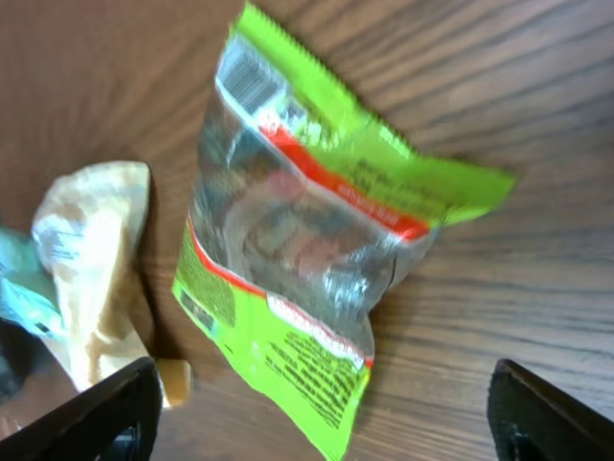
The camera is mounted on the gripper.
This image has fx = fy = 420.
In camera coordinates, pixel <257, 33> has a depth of 18 cm.
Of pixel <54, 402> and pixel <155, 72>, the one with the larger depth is pixel <54, 402>.
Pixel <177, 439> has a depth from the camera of 37 cm.
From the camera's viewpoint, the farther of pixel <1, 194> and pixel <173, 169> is pixel <1, 194>.
